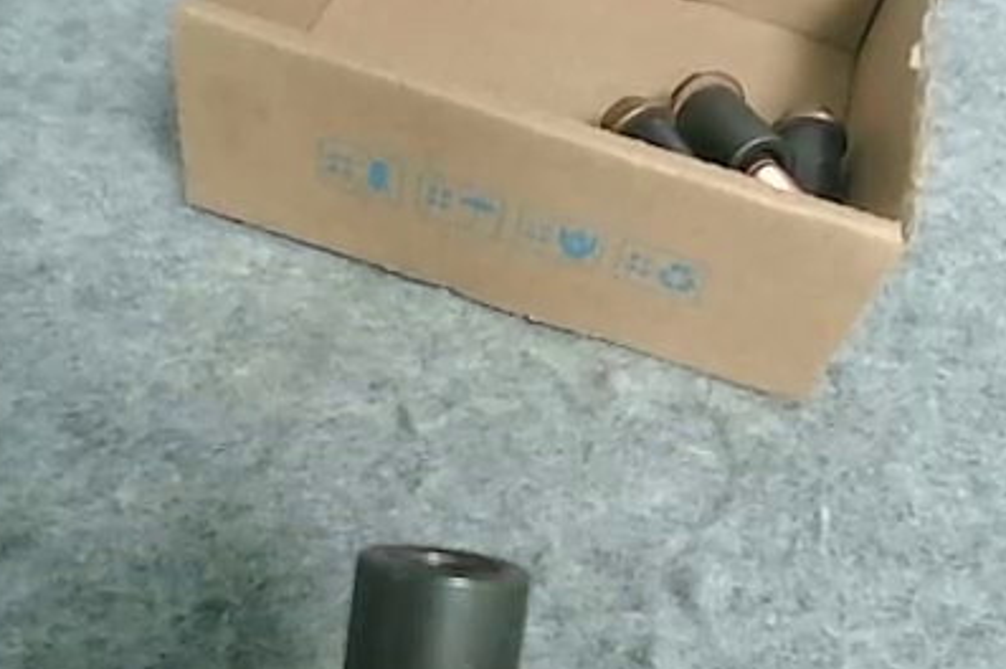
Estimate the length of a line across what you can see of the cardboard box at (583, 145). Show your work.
True size ≈ 15.7 cm
Edges: (183, 145), (921, 145)
Size in pixels = 921 − 183 = 738 px
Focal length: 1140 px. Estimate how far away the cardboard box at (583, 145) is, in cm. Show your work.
Distance = focal length × true size / size in pixels = 1140 × 15.7 / 738 = 24.3 cm
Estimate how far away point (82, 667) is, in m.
0.200
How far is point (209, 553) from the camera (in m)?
0.216
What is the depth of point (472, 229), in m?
0.244
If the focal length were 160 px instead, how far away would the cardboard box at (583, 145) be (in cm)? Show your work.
Distance = focal length × true size / size in pixels = 160 × 15.7 / 738 = 3.4 cm
